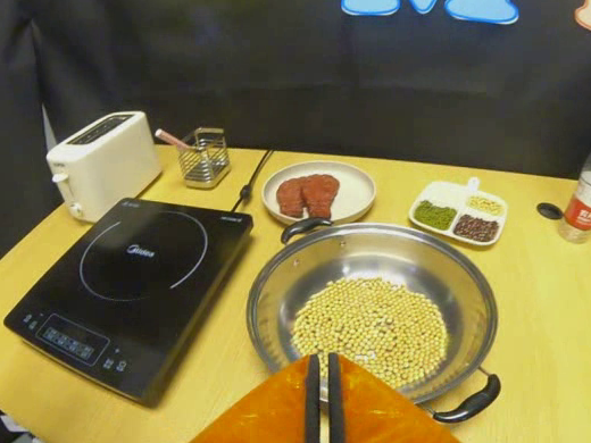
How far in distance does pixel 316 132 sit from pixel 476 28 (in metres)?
0.44

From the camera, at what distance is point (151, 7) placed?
0.68m

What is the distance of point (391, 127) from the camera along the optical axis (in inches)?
29.74

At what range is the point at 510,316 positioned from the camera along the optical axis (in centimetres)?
40.9

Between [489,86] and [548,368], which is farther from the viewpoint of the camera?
[489,86]

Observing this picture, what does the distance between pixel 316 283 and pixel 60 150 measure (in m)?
0.54

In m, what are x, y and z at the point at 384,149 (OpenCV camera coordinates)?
(0.201, -0.185, 0.793)

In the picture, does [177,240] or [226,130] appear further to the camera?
[226,130]

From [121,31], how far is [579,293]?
113.4 cm

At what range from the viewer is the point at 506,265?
0.49m

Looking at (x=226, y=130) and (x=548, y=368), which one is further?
(x=226, y=130)

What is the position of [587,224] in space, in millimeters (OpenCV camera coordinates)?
(485, 10, 469)

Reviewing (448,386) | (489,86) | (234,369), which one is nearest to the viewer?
(448,386)

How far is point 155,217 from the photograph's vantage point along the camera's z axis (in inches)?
22.10

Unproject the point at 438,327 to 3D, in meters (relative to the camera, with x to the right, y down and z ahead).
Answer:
(0.175, 0.153, 0.414)

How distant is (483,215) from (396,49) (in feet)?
1.35

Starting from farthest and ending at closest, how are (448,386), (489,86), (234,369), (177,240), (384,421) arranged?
(489,86)
(177,240)
(234,369)
(448,386)
(384,421)

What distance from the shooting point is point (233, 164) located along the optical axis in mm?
818

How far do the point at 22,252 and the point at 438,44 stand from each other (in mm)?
947

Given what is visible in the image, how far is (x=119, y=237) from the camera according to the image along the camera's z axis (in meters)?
0.52

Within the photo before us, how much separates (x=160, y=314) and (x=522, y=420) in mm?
433

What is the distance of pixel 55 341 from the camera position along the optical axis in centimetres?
35.0

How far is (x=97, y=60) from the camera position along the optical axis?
2.578ft
